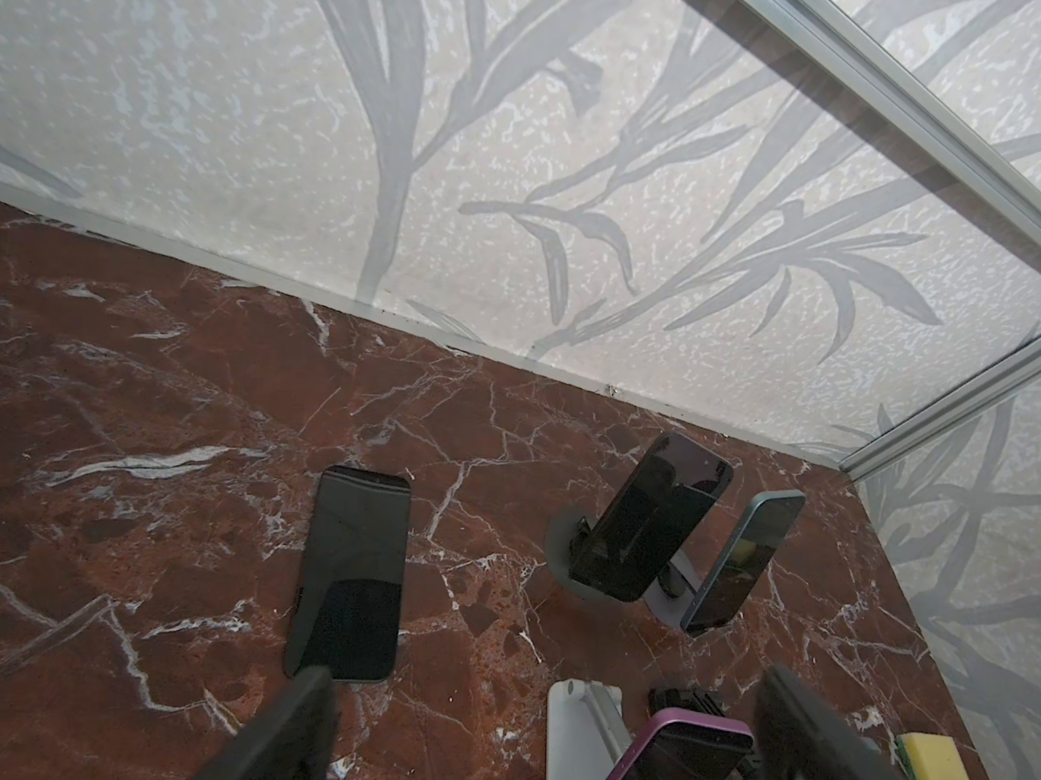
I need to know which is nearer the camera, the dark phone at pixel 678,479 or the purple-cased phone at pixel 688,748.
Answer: The purple-cased phone
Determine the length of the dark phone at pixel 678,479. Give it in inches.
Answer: 5.7 inches
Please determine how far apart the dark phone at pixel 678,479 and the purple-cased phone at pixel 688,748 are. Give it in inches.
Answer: 6.7 inches
